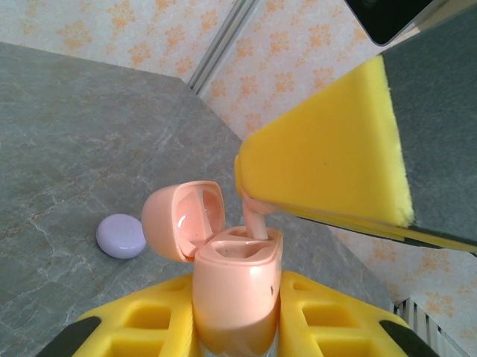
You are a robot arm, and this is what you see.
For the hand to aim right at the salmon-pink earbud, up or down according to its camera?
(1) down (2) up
2
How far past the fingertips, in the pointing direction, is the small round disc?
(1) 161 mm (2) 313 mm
1
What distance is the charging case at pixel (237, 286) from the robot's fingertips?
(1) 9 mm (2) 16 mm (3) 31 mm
3
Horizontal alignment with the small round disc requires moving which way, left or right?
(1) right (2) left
2
